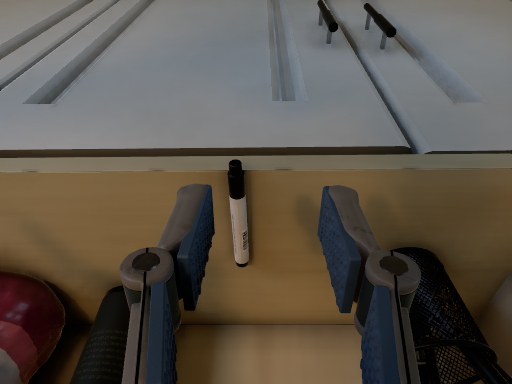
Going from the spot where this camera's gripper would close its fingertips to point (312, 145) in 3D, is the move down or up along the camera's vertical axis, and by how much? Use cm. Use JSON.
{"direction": "up", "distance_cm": 5.5}

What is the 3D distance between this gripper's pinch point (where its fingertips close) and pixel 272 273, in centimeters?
24.6

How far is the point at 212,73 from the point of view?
0.431 meters

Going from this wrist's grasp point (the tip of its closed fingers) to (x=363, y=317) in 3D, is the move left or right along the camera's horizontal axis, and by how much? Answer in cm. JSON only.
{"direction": "right", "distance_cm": 2.8}

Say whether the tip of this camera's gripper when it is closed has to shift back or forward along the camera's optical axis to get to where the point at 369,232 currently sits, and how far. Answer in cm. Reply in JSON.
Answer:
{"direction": "back", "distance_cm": 2.1}

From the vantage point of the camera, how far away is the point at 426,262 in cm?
35.1

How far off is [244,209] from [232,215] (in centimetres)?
1.2

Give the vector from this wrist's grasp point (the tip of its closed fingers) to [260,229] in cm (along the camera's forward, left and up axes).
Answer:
(19.1, 0.0, -2.1)

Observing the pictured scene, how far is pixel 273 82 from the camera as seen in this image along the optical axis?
1.347ft

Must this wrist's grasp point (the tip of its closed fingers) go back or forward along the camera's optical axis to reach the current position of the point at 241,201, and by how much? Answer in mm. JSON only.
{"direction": "forward", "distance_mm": 152}

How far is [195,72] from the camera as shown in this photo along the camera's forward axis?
434mm

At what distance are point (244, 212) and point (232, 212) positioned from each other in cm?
1.0

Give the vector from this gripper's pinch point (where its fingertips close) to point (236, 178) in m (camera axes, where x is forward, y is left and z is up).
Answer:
(0.135, 0.019, 0.025)

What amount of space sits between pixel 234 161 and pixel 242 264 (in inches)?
4.60

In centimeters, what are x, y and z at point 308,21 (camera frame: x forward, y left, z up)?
(59.7, -8.9, 29.0)

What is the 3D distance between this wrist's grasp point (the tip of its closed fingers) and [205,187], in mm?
29

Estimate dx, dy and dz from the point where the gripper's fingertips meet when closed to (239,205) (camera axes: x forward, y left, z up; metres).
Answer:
(0.154, 0.018, 0.003)

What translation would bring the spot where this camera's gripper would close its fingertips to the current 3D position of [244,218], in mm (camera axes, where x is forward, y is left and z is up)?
(166, 14, -8)

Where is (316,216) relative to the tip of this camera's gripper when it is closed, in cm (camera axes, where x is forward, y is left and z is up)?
(18.0, -5.0, -0.8)

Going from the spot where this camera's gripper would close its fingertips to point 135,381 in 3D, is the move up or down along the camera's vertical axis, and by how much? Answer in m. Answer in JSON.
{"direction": "down", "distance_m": 0.024}
